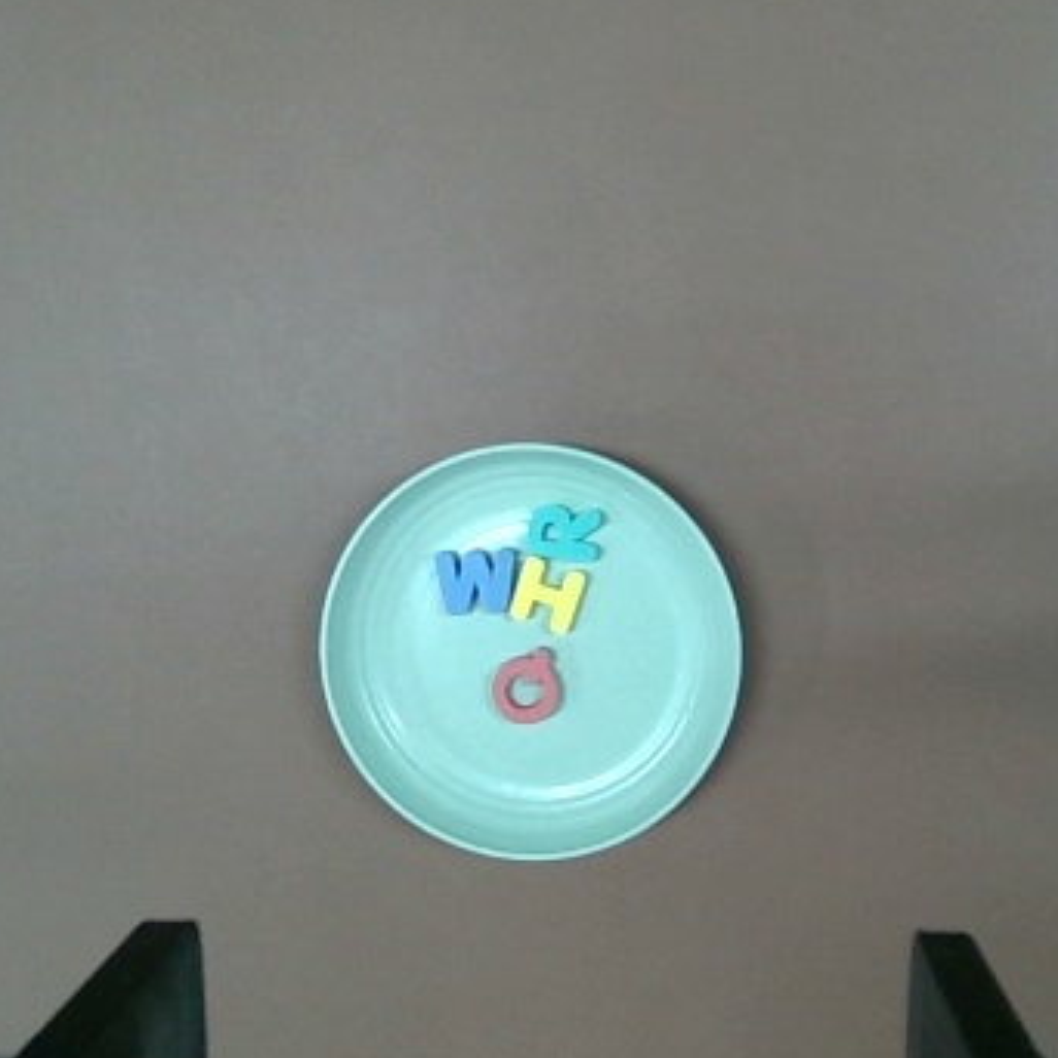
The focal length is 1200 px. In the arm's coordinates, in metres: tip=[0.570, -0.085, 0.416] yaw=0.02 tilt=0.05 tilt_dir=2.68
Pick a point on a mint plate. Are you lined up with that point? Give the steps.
Mint plate: at (638, 753)
Going straight down, the gripper lands at: (653, 609)
Gap right in the image ~ -0.008 m
Gap up in the image ~ -0.071 m
Image right, in the arm's axes = (cos(yaw), sin(yaw)) = (cos(0.02), sin(0.02)) = (1.000, 0.020)
Image up, in the arm's axes = (-sin(yaw), cos(yaw)) = (-0.020, 1.000)
Move = gap right * image right + gap up * image up = -0.008 * (1.000, 0.020) + (-0.071) * (-0.020, 1.000) = (-0.007, -0.071) m
Goal = tip + move = (0.570, -0.085) + (-0.007, -0.071) = (0.563, -0.156) m
Distance to move = sqrt((-0.007)**2 + (-0.071)**2) = 0.071 m
Lined up (within 0.02 m)? 0.071 >= 0.02, so no
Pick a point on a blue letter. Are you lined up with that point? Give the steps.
Blue letter: at (474, 586)
Going straight down, the gripper lands at: (653, 609)
Gap right in the image ~ -0.086 m
Gap up in the image ~ 0.014 m
Image right, in the arm's axes = (cos(yaw), sin(yaw)) = (cos(0.02), sin(0.02)) = (1.000, 0.020)
Image up, in the arm's axes = (-sin(yaw), cos(yaw)) = (-0.020, 1.000)
Move = gap right * image right + gap up * image up = -0.086 * (1.000, 0.020) + 0.014 * (-0.020, 1.000) = (-0.086, 0.012) m
Goal = tip + move = (0.570, -0.085) + (-0.086, 0.012) = (0.484, -0.073) m
Distance to move = sqrt((-0.086)**2 + 0.012**2) = 0.087 m
Lined up (within 0.02 m)? 0.087 >= 0.02, so no
